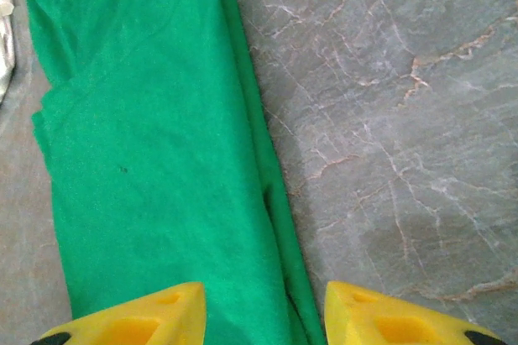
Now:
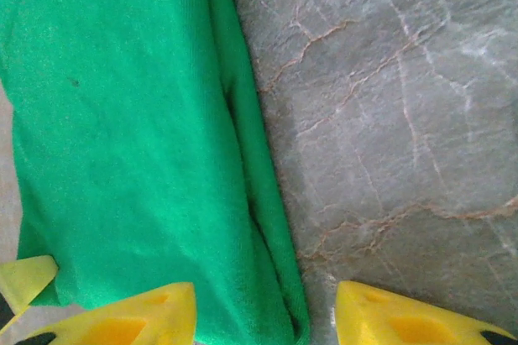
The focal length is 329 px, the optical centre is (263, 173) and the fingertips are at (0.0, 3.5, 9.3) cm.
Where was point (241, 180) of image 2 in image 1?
[279, 265]
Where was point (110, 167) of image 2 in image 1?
[156, 243]
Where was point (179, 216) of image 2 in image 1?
[224, 289]
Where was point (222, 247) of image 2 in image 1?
[265, 316]
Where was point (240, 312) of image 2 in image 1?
out of view
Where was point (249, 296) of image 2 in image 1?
out of view
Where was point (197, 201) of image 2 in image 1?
[242, 279]
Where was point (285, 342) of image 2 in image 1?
out of view
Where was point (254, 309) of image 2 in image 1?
out of view
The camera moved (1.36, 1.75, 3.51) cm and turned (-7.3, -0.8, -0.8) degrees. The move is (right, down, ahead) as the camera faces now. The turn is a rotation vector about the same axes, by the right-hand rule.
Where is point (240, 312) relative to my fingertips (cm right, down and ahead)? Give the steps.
In image 1: out of view, so can't triangulate
Depth by eye ≈ 10.8 cm
Right of the camera = (x − centre x) × depth ÷ focal length = (240 − 263) × 10.8 ÷ 329 = -0.8 cm
Down from the camera = (y − centre y) × depth ÷ focal length = (312 − 173) × 10.8 ÷ 329 = 4.6 cm
Offset = (right, down, depth) − fingertips = (-0.8, 4.6, 10.8) − (0.0, 3.5, 9.3) = (-0.8, 1.1, 1.5) cm
Between the fingers? maybe
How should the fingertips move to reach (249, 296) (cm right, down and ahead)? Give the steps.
In image 1: out of view, so can't triangulate
Depth by eye ≈ 10.5 cm
Right of the camera = (x − centre x) × depth ÷ focal length = (249 − 263) × 10.5 ÷ 329 = -0.4 cm
Down from the camera = (y − centre y) × depth ÷ focal length = (296 − 173) × 10.5 ÷ 329 = 3.9 cm
Offset = (right, down, depth) − fingertips = (-0.4, 3.9, 10.5) − (0.0, 3.5, 9.3) = (-0.4, 0.4, 1.2) cm
Between the fingers? maybe
